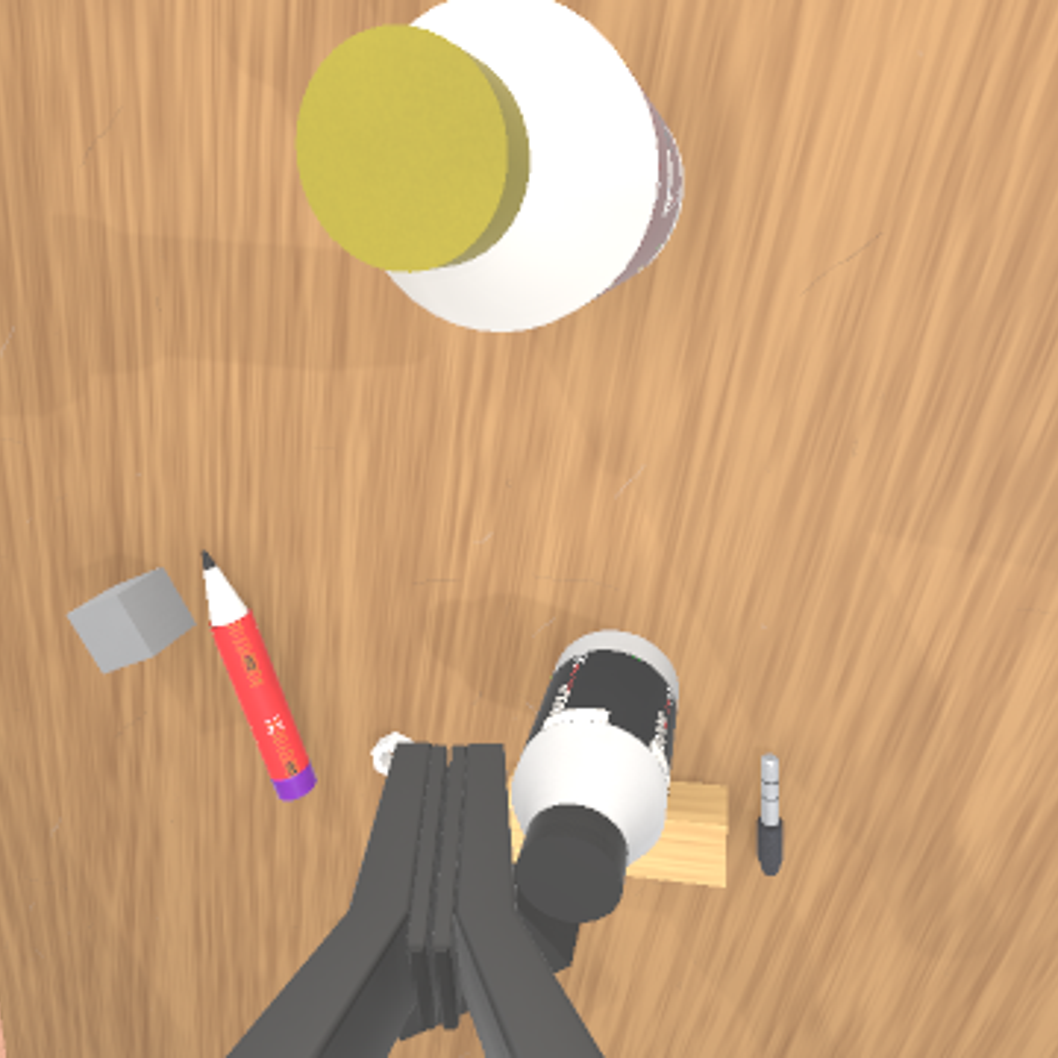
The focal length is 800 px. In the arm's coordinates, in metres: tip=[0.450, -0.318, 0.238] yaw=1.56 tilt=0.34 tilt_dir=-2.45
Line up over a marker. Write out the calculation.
Marker: pixel (257, 686)
Going straight down, the gripper lands at: (623, 438)
Error right in the image ~ -0.145 m
Error up in the image ~ -0.111 m
Image right, in the arm's axes = (cos(yaw), sin(yaw)) = (cos(1.56), sin(1.56)) = (0.011, 1.000)
Image up, in the arm's axes = (-sin(yaw), cos(yaw)) = (-1.000, 0.011)
Move = error right * image right + error up * image up = -0.145 * (0.011, 1.000) + (-0.111) * (-1.000, 0.011) = (0.109, -0.146) m
Target = tip + move = (0.450, -0.318) + (0.109, -0.146) = (0.559, -0.464) m
Distance to move = sqrt(0.109**2 + (-0.146)**2) = 0.182 m
Already lined up (within 0.02 m)? 0.182 >= 0.02, so no
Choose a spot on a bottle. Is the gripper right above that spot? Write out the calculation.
Bottle: pixel (459, 160)
Going straight down, the gripper lands at: (623, 438)
Error right in the image ~ -0.007 m
Error up in the image ~ 0.078 m
Image right, in the arm's axes = (cos(yaw), sin(yaw)) = (cos(1.56), sin(1.56)) = (0.011, 1.000)
Image up, in the arm's axes = (-sin(yaw), cos(yaw)) = (-1.000, 0.011)
Move = error right * image right + error up * image up = -0.007 * (0.011, 1.000) + 0.078 * (-1.000, 0.011) = (-0.078, -0.006) m
Target = tip + move = (0.450, -0.318) + (-0.078, -0.006) = (0.372, -0.324) m
Distance to move = sqrt((-0.078)**2 + (-0.006)**2) = 0.078 m
Lined up (within 0.02 m)? 0.078 >= 0.02, so no
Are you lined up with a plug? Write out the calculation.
Plug: pixel (771, 818)
Going straight down, the gripper lands at: (623, 438)
Error right in the image ~ 0.065 m
Error up in the image ~ -0.142 m
Image right, in the arm's axes = (cos(yaw), sin(yaw)) = (cos(1.56), sin(1.56)) = (0.011, 1.000)
Image up, in the arm's axes = (-sin(yaw), cos(yaw)) = (-1.000, 0.011)
Move = error right * image right + error up * image up = 0.065 * (0.011, 1.000) + (-0.142) * (-1.000, 0.011) = (0.143, 0.063) m
Target = tip + move = (0.450, -0.318) + (0.143, 0.063) = (0.593, -0.255) m
Distance to move = sqrt(0.143**2 + 0.063**2) = 0.156 m
Lined up (within 0.02 m)? 0.156 >= 0.02, so no
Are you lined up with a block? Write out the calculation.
Block: pixel (133, 621)
Going straight down, the gripper lands at: (623, 438)
Error right in the image ~ -0.187 m
Error up in the image ~ -0.080 m
Image right, in the arm's axes = (cos(yaw), sin(yaw)) = (cos(1.56), sin(1.56)) = (0.011, 1.000)
Image up, in the arm's axes = (-sin(yaw), cos(yaw)) = (-1.000, 0.011)
Move = error right * image right + error up * image up = -0.187 * (0.011, 1.000) + (-0.080) * (-1.000, 0.011) = (0.078, -0.188) m
Target = tip + move = (0.450, -0.318) + (0.078, -0.188) = (0.528, -0.506) m
Distance to move = sqrt(0.078**2 + (-0.188)**2) = 0.204 m
Lined up (within 0.02 m)? 0.204 >= 0.02, so no
